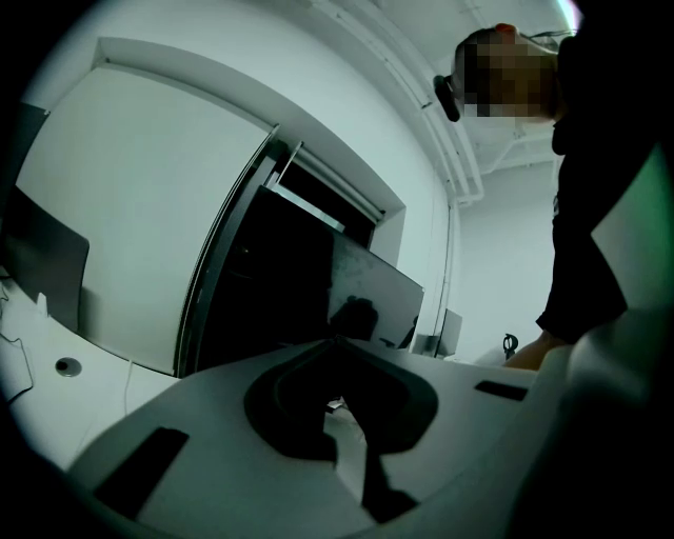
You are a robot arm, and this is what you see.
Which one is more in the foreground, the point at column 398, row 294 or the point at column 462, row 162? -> The point at column 398, row 294
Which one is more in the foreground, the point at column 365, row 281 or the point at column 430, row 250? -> The point at column 365, row 281
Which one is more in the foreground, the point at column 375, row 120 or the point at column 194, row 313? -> The point at column 194, row 313
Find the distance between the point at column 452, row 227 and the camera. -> 1656 mm
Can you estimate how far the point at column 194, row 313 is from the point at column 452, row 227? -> 2375 mm
